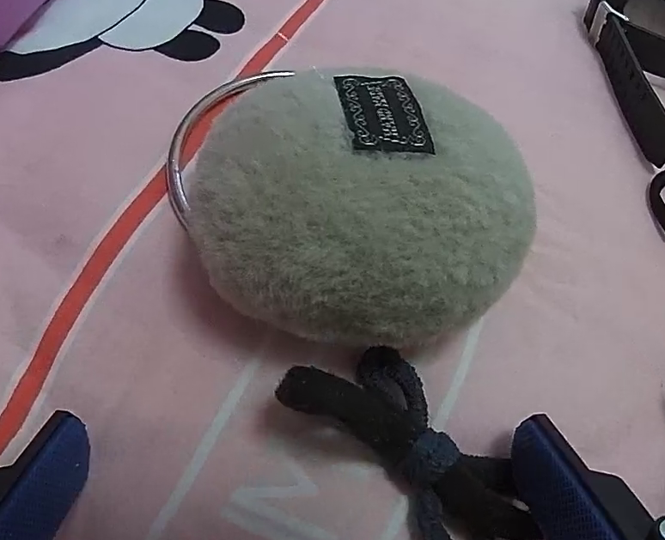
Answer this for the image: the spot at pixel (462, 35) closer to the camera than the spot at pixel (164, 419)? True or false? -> False
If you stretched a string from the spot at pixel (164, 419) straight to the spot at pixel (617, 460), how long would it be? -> 11.4cm
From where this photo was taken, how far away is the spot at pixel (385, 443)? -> 10.7cm
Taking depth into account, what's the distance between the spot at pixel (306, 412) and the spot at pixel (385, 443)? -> 1.8cm
